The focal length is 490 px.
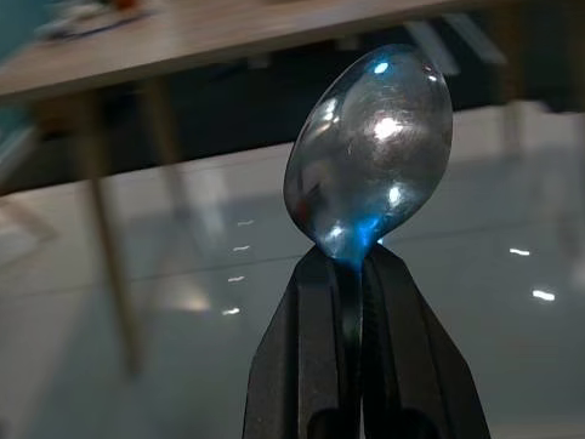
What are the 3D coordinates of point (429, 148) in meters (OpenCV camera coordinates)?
(0.030, -0.016, 0.107)

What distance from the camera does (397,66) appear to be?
0.11m

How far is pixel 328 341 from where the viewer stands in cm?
7.3

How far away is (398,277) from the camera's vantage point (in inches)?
3.42

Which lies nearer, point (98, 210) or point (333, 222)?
point (333, 222)

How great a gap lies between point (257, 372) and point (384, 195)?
0.05 metres

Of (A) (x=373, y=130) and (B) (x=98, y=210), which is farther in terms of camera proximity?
(B) (x=98, y=210)

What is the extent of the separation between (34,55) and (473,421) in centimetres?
110.4

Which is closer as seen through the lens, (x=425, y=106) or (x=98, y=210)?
(x=425, y=106)

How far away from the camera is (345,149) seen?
0.343 ft

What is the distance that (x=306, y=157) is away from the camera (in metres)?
0.11

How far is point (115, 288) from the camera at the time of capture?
1.02 metres

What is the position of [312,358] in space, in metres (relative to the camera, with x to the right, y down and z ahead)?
(0.003, 0.020, 0.071)

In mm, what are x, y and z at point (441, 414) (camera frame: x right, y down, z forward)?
(20, 26, 66)

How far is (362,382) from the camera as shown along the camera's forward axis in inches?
3.05

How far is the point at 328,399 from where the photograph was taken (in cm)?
6.7

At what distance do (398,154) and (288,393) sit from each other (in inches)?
2.25

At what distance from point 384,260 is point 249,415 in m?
0.04

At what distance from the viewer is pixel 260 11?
2.938ft

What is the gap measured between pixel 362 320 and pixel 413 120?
0.05 m

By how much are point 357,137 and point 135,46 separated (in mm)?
887
